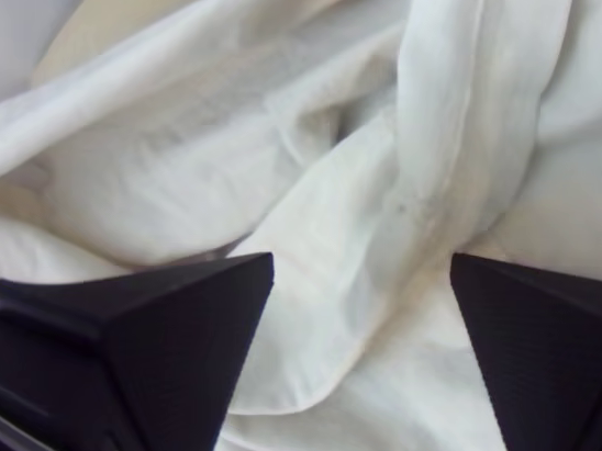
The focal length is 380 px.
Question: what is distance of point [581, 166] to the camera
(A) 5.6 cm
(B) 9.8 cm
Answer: (B) 9.8 cm

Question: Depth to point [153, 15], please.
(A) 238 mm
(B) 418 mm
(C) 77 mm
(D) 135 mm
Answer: (A) 238 mm

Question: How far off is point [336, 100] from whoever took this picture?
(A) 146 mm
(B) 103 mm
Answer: (A) 146 mm

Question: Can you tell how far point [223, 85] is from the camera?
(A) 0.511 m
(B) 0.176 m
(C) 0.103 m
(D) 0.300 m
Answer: (B) 0.176 m

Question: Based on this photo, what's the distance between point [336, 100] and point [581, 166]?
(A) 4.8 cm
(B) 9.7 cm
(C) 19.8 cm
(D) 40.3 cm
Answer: (B) 9.7 cm

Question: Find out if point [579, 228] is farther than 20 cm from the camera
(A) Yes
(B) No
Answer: (B) No

